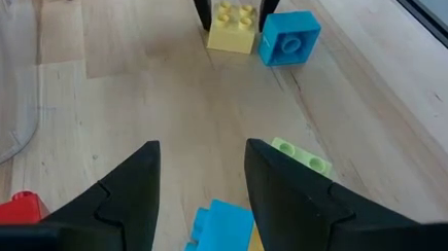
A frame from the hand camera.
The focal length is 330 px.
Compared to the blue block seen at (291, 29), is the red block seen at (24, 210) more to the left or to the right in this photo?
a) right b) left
b
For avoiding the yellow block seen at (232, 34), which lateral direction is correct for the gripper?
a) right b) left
b
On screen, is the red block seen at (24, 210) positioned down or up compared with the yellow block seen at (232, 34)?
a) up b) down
b
